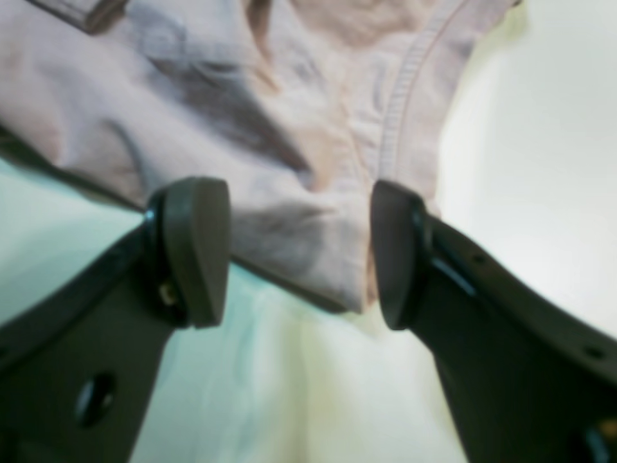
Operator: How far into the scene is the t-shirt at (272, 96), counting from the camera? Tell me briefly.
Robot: Maybe 0.139m.
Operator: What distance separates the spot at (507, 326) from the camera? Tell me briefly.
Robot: Roughly 0.062m from the viewpoint.
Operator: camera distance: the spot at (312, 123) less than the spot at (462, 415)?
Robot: no
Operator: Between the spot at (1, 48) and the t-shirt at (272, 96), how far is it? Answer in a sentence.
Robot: I'd say 0.120m.
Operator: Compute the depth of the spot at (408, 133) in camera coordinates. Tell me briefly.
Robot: 0.169m.
